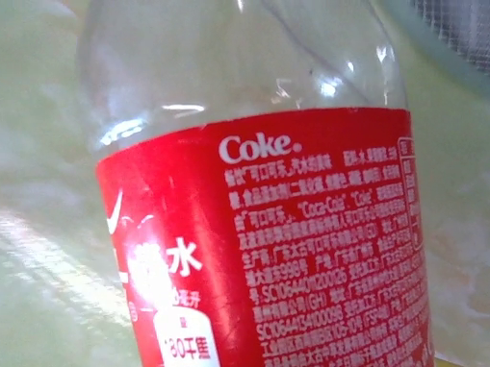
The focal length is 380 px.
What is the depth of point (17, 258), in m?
0.140
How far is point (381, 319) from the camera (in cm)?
6.4
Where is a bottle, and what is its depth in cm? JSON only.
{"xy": [249, 125], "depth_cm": 5.7}
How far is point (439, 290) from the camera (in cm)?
14.8
